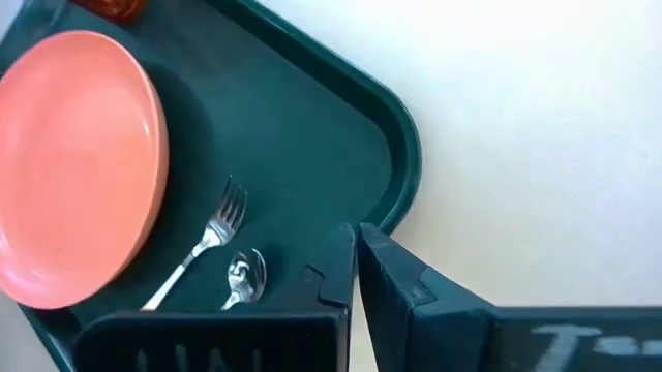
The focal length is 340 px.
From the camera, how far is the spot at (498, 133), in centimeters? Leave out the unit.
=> 22.6
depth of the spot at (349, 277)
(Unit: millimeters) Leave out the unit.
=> 71
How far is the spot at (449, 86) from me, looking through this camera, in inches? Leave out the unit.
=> 9.4
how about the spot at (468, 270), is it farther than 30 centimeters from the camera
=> No
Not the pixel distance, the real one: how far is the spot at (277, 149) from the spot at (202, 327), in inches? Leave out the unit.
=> 9.3
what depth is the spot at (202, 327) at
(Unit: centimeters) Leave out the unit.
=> 3.5
